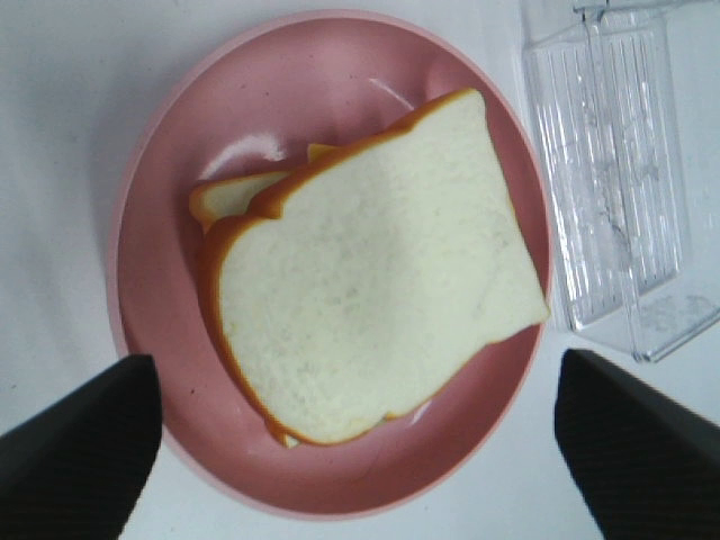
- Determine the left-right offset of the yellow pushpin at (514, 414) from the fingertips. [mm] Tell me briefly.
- I don't see the yellow pushpin anywhere in the frame.
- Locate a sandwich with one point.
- (371, 295)
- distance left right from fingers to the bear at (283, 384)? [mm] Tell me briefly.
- I don't see any bear in this image.
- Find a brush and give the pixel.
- The camera can't see the brush from here.
